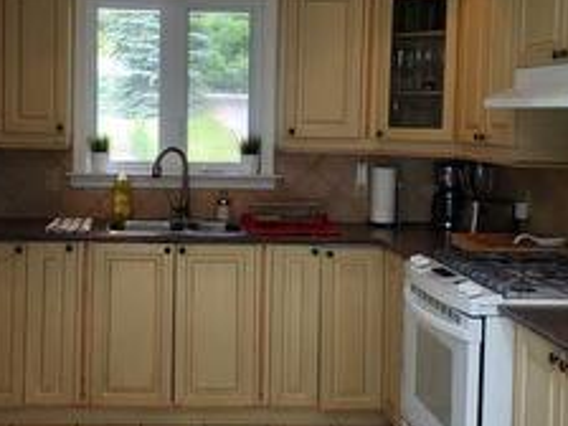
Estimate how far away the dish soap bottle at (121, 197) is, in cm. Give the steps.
Edges: (122, 173), (121, 228)
True size ≈ 28.1 cm
Size in the image = √((122 − 121)² + (228 − 173)²) = 55 px
Focal length ≈ 940 px
Distance = focal length × true size ÷ size in the image = 940 × 28.1 ÷ 55 = 480.3 cm
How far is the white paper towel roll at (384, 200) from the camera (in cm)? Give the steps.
Edges: (383, 165), (382, 227)
True size ≈ 32.4 cm
Size in the image = √((383 − 382)² + (227 − 165)²) = 62 px
Distance = focal length × true size ÷ size in the image = 940 × 32.4 ÷ 62 = 491.2 cm
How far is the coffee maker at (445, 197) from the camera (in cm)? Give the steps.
Edges: (451, 162), (444, 233)
True size ≈ 36.9 cm
Size in the image = √((451 − 444)² + (233 − 162)²) = 71 px
Distance = focal length × true size ÷ size in the image = 940 × 36.9 ÷ 71 = 488.5 cm
